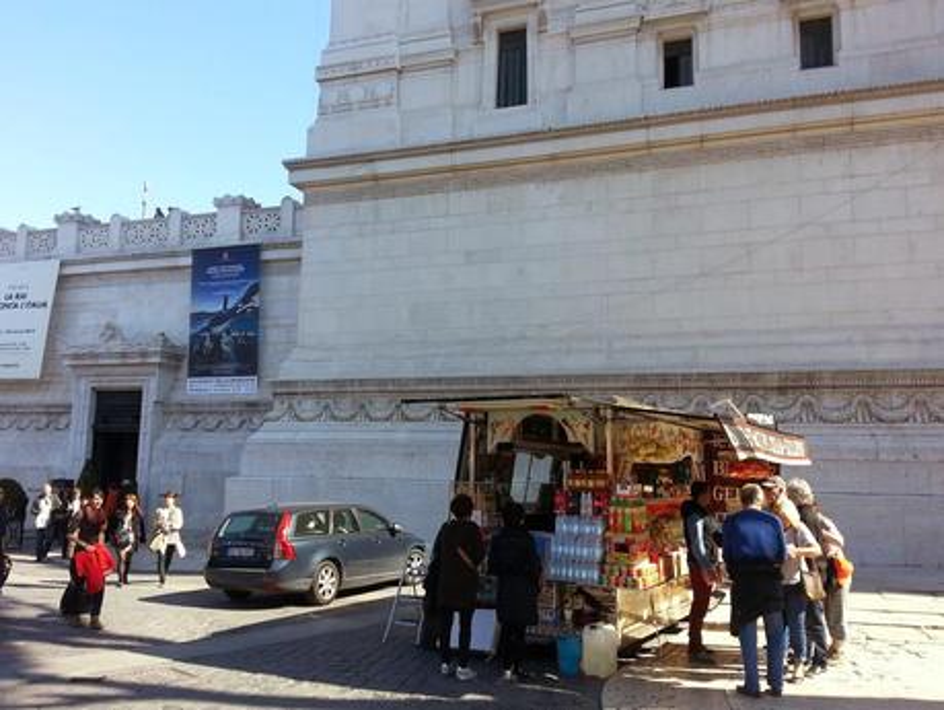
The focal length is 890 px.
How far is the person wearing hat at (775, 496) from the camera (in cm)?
898.4
